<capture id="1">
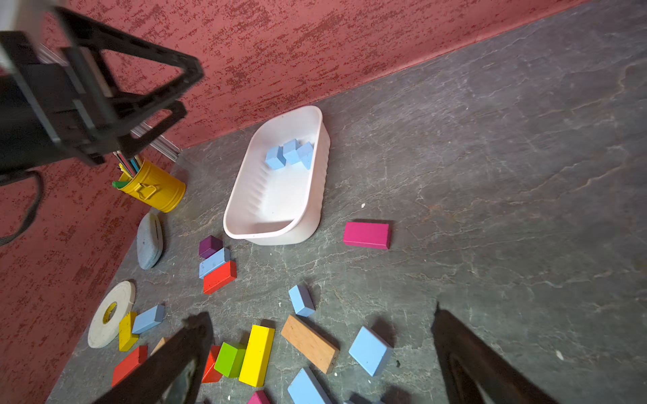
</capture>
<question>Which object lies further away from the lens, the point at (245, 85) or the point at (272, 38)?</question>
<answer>The point at (245, 85).</answer>
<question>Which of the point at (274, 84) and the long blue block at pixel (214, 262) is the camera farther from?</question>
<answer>The point at (274, 84).</answer>
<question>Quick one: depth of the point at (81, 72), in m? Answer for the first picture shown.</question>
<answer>0.130 meters.</answer>
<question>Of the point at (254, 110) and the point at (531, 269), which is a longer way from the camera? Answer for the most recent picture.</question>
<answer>The point at (254, 110).</answer>
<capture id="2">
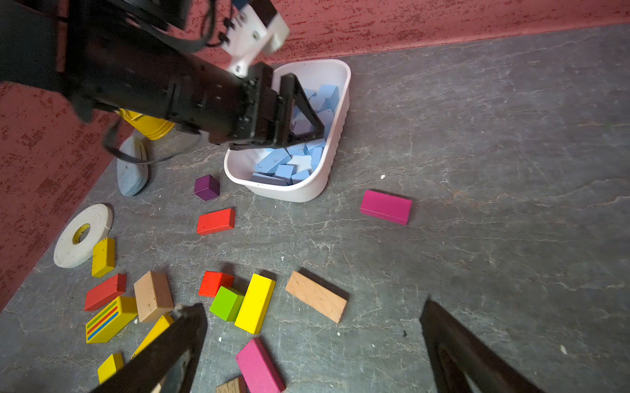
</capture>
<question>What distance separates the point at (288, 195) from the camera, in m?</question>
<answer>0.306 meters.</answer>
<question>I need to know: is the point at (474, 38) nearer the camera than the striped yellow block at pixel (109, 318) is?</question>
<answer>No.</answer>
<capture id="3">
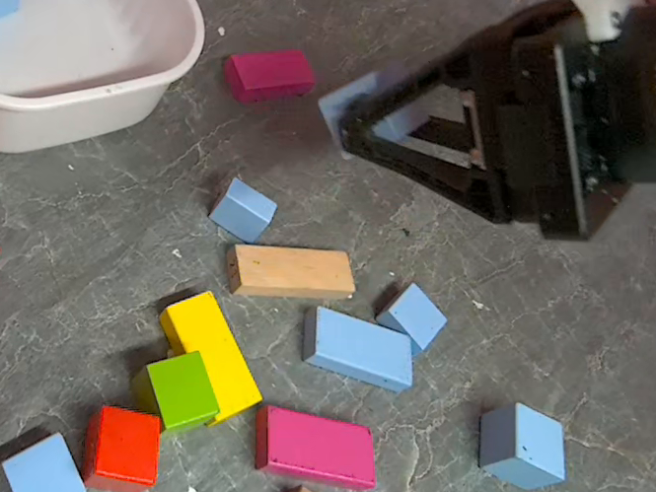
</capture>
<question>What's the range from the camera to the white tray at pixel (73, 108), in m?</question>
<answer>0.324 meters.</answer>
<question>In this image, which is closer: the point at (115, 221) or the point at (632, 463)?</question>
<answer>The point at (115, 221).</answer>
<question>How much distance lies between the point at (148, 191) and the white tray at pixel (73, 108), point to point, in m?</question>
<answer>0.083 meters.</answer>
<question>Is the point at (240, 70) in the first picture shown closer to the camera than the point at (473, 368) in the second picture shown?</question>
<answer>No.</answer>
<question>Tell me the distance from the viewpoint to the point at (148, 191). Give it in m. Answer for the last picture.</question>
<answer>0.396 meters.</answer>
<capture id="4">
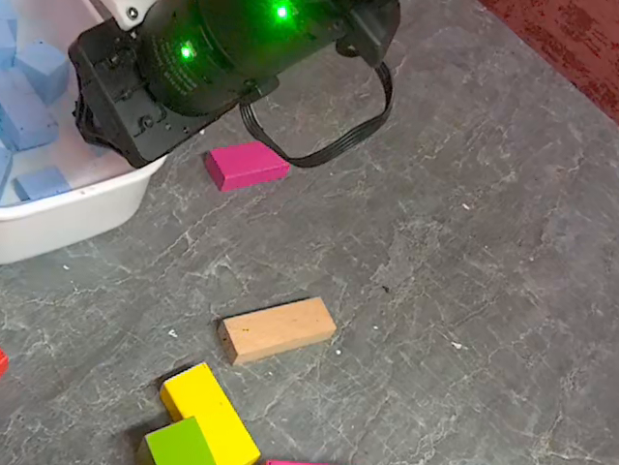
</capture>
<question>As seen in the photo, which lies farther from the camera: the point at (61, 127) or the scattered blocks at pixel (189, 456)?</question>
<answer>The point at (61, 127).</answer>
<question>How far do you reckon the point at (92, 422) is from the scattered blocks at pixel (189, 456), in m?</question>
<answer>0.062 meters.</answer>
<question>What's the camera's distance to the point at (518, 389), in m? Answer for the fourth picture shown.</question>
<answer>0.482 meters.</answer>
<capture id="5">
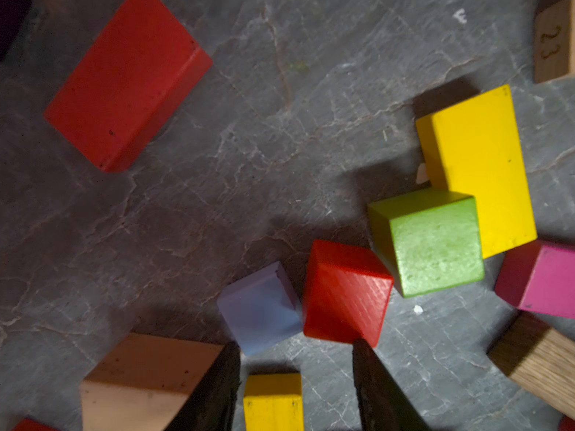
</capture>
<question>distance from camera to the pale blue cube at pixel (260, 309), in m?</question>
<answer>0.109 meters.</answer>
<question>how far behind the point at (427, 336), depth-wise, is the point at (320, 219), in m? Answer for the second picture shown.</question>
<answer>0.230 meters.</answer>
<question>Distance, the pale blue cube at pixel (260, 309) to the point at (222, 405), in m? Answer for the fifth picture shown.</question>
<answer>0.037 meters.</answer>
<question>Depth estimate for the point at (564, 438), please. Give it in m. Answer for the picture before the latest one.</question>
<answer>0.472 meters.</answer>
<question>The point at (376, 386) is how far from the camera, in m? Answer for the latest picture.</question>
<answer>0.070 meters.</answer>
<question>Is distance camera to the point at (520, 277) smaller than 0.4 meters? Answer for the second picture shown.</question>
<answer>Yes.</answer>
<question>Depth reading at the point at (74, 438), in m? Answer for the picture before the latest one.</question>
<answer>0.340 meters.</answer>
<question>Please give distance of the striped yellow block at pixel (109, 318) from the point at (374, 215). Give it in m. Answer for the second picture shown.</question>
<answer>0.397 meters.</answer>
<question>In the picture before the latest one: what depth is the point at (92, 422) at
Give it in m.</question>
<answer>0.348 meters.</answer>
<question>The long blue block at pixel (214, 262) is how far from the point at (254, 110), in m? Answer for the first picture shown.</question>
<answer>0.392 meters.</answer>
